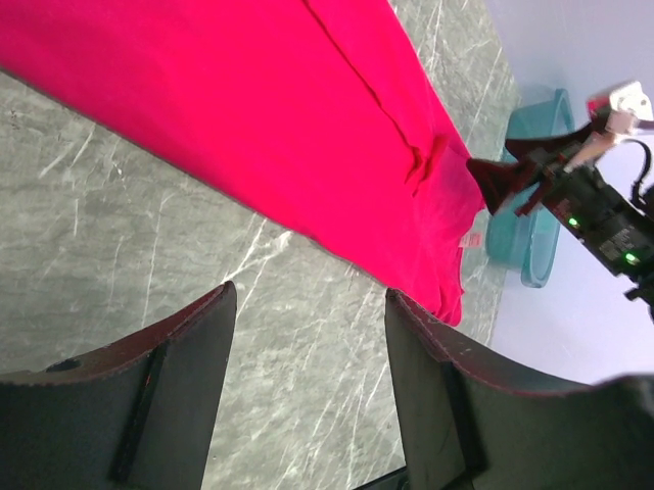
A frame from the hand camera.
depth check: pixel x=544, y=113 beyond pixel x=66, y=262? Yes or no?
Yes
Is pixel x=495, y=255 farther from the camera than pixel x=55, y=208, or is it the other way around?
Pixel x=495, y=255 lies farther out.
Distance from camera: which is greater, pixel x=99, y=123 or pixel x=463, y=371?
Pixel x=99, y=123, by depth.
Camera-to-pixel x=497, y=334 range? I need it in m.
Roughly 0.903 m from the viewpoint.
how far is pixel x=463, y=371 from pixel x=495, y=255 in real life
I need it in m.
About 0.754 m.
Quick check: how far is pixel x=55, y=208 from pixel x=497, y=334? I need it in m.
About 0.903 m apart.
